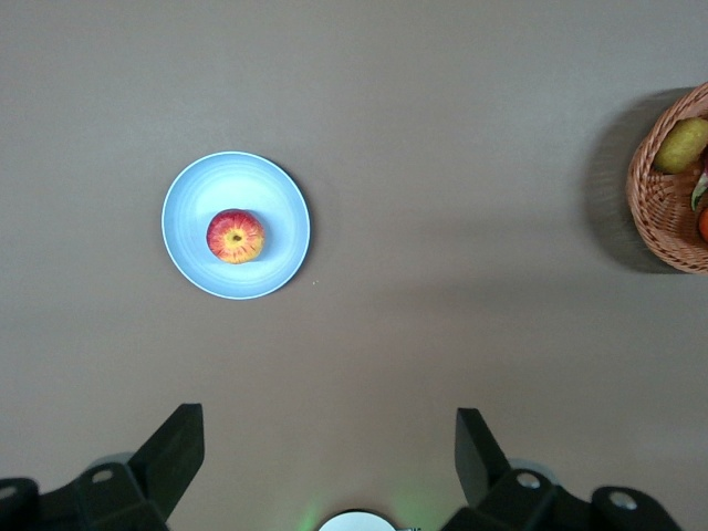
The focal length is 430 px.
Input: More than 40 cm between the camera and the apple located at column 235, row 235? (yes/no)
Output: Yes.
Input: Is the spot at column 83, row 218 nearer than 30 cm to the camera or not? (yes/no)
Output: No.
Input: Report the depth value at the spot at column 264, row 418. No need to be exact. Tell me briefly.
Output: Estimated at 66 cm.
Input: depth from camera for the spot at column 337, row 22
No need to be exact. Tell me briefly.
Output: About 54 cm from the camera.
Input: What is the true 3D distance from the spot at column 264, row 418 to the apple located at column 235, row 235? No need to be exact. Tell me briefly.
Output: That's roughly 30 cm.
Input: Camera-to-spot at column 612, row 151 range? No need to be exact. Tell me briefly.
Output: Depth: 58 cm.
Input: Could you tell me how far apart the spot at column 83, row 218 and the spot at column 587, row 204 really are? No need to be exact. Tell me briefly.
Output: Estimated: 71 cm.
